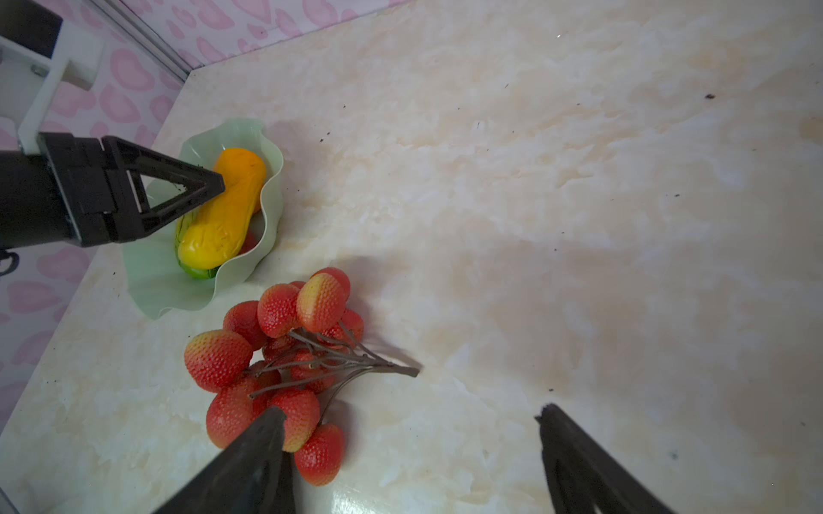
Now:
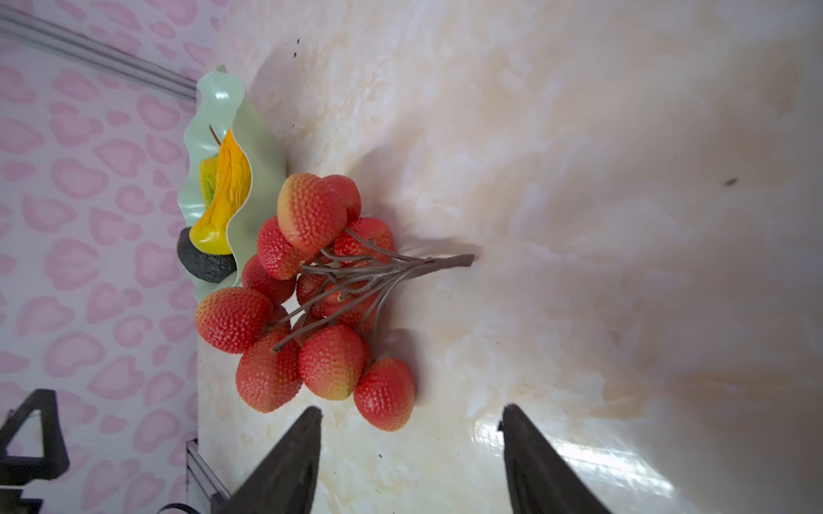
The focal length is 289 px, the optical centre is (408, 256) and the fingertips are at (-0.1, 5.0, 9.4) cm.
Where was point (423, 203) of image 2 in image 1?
[393, 317]
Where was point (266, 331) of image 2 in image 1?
[242, 375]
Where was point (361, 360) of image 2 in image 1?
[316, 423]
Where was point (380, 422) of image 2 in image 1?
[313, 476]
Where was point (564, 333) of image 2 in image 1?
[459, 442]
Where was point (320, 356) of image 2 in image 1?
[292, 413]
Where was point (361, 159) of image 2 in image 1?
[355, 257]
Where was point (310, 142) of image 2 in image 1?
[310, 214]
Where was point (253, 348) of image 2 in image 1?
[233, 390]
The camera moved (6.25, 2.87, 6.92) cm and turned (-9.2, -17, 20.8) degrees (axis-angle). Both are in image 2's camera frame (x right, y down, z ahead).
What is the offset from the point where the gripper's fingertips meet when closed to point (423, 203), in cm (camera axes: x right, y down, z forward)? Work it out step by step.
Match in image 1: (393, 317)
Lens distortion: small
With the camera's turn undone = (393, 317) rotated by (9.2, 17, -20.8) degrees = (493, 257)
Disparity in x = 493 - 423 = 70 px
Pixels from centre = 493 - 408 = 85 px
Depth = (focal length · move right - pixels from centre · move ahead) / disparity = (289 · 6.25 - 85 · 6.92) / 70 = (1806.25 - 588.2) / 70 = 1218.05 / 70 = 17.4 cm
Right of the camera ≈ 0.9 cm
Down from the camera ≈ -3.0 cm
Offset = (right, down, depth) - fingertips = (0.9, -3.0, 17.4) - (-0.1, 5.0, 9.4) = (1.0, -8.0, 8.0) cm
Between the fingers? no
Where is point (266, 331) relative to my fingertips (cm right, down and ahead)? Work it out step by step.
Match in image 1: (242, 375)
Lens distortion: small
With the camera's turn undone = (242, 375) rotated by (9.2, 17, -20.8) degrees = (382, 345)
Disparity in x = 382 - 266 = 116 px
Pixels from centre = 382 - 408 = -26 px
Depth = (focal length · move right - pixels from centre · move ahead) / disparity = (289 · 6.25 - (-26) · 6.92) / 116 = (1806.25 - (-179.92)) / 116 = 1986.17 / 116 = 17.1 cm
Right of the camera ≈ -8.4 cm
Down from the camera ≈ 4.2 cm
Offset = (right, down, depth) - fingertips = (-8.4, 4.2, 17.1) - (-0.1, 5.0, 9.4) = (-8.3, -0.8, 7.7) cm
Between the fingers? no
